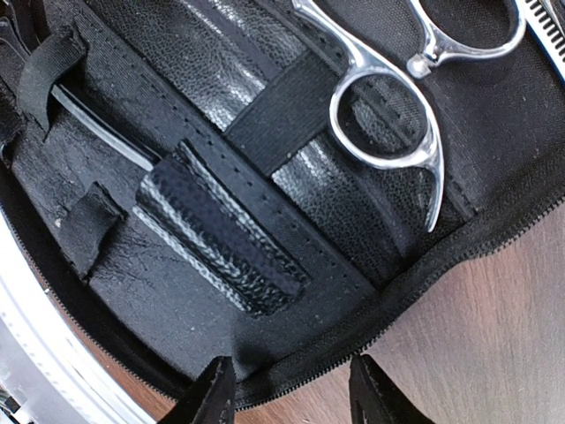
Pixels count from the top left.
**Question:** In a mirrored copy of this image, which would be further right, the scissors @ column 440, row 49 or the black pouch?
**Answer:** The black pouch

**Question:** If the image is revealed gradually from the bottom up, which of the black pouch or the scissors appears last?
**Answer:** The scissors

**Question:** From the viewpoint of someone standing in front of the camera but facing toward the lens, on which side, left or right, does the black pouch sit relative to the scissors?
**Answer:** Right

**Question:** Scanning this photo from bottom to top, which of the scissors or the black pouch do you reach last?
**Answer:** The scissors

